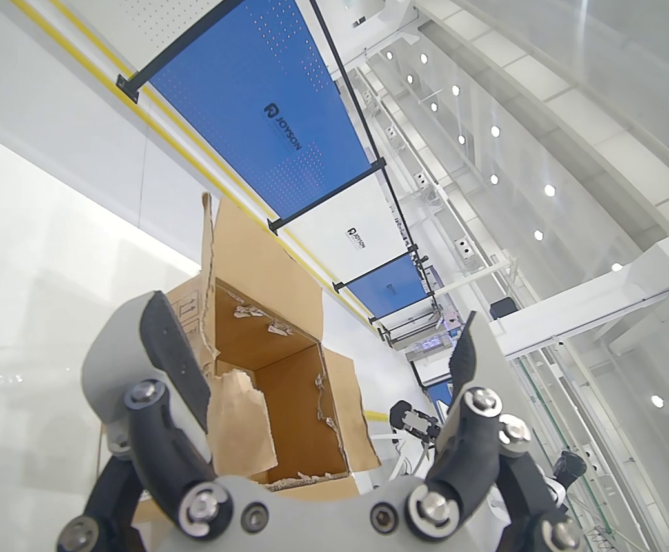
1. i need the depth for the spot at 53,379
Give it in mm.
That's 295 millimetres.
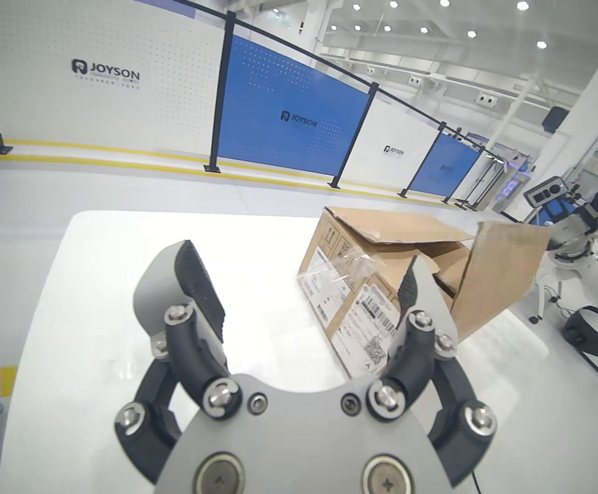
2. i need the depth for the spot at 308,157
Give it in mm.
That's 2480 millimetres.
